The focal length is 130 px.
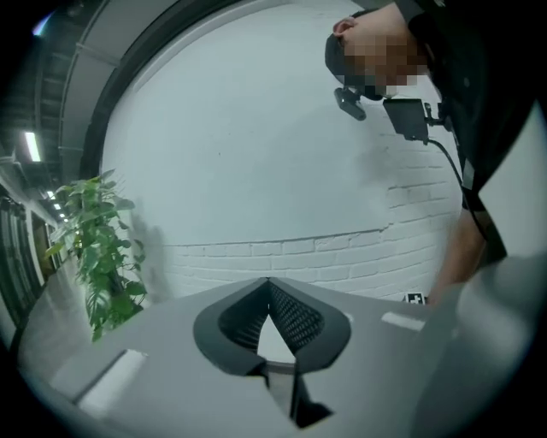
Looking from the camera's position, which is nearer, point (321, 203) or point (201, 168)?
point (321, 203)

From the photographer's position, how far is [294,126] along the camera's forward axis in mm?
390

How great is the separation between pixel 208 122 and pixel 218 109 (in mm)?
73

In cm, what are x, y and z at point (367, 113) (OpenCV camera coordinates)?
(33.4, -37.2, 32.2)

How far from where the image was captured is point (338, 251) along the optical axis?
0.427 m

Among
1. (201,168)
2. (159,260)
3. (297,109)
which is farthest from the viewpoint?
(159,260)

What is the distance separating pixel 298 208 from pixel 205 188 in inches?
15.50

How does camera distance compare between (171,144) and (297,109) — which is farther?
(171,144)

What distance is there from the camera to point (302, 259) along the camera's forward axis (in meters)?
0.460

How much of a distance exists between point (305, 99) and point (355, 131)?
210 millimetres

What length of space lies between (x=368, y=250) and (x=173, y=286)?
1103 mm

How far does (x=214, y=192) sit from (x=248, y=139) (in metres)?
0.247

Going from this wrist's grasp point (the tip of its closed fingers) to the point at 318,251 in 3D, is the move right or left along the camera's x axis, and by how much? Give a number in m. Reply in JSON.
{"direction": "right", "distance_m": 0.156}

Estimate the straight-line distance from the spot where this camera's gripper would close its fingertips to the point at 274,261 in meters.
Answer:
0.394

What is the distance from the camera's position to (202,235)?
21.64 inches

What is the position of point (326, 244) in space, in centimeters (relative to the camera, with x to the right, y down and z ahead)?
(19.1, 9.3, 43.2)

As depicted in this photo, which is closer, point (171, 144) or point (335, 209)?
point (335, 209)

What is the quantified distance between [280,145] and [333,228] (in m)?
0.340

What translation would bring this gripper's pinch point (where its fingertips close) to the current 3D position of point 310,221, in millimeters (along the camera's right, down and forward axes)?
(122, -42, 323)

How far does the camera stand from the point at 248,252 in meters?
0.508

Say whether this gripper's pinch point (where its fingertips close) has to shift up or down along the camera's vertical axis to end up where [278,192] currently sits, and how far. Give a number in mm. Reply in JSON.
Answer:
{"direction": "up", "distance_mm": 140}

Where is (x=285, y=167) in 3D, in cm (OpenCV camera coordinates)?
(4.1, -17.3, 42.2)

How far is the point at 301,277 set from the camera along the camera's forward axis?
471 millimetres

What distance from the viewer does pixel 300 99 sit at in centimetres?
36.6

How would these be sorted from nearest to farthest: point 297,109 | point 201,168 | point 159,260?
point 297,109
point 201,168
point 159,260

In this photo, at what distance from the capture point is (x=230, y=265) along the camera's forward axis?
0.539 meters

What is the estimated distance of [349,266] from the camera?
422 millimetres
